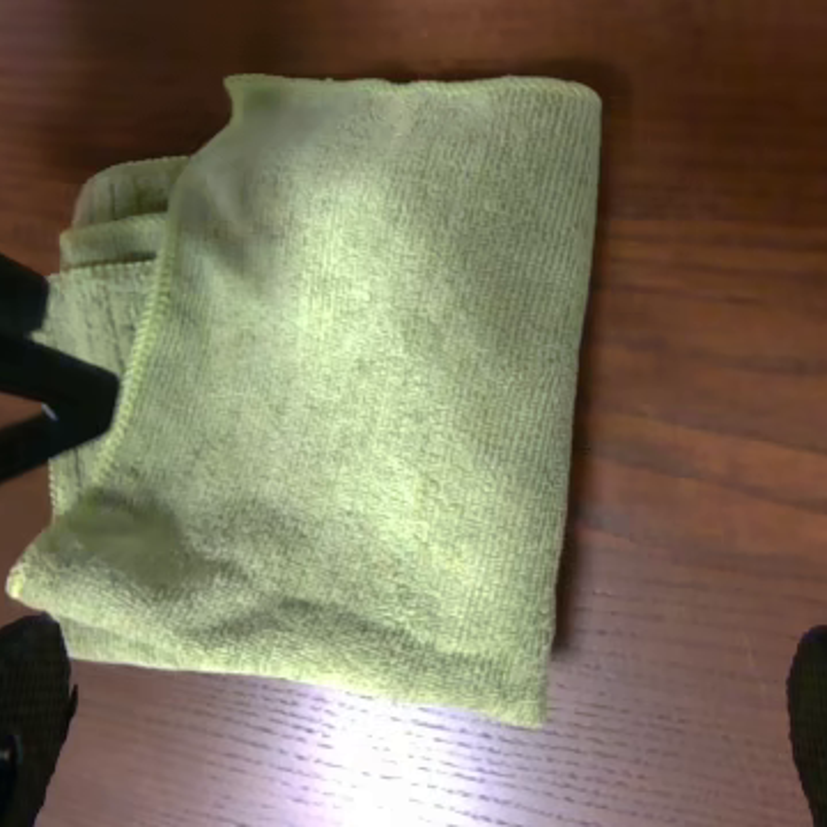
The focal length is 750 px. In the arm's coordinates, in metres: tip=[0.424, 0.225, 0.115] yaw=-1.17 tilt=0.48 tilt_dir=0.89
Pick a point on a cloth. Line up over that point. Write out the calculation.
Cloth: pixel (306, 529)
Spot straight below the gripper: (508, 550)
Error right in the picture ≈ -0.055 m
Error up in the picture ≈ 0.001 m
Picture right, in the arm's axes = (cos(yaw), sin(yaw)) = (cos(-1.17), sin(-1.17)) = (0.390, -0.921)
Picture up, in the arm's axes = (-sin(yaw), cos(yaw)) = (0.921, 0.390)
Move = error right × picture right + error up × picture up = -0.055 × (0.390, -0.921) + 0.001 × (0.921, 0.390) = (-0.021, 0.051) m
Target = tip + move = (0.424, 0.225) + (-0.021, 0.051) = (0.403, 0.276) m
Distance to move = √((-0.021)² + 0.051²) = 0.055 m
Lined up already (within 0.02 m)? 0.055 ≥ 0.02, so no
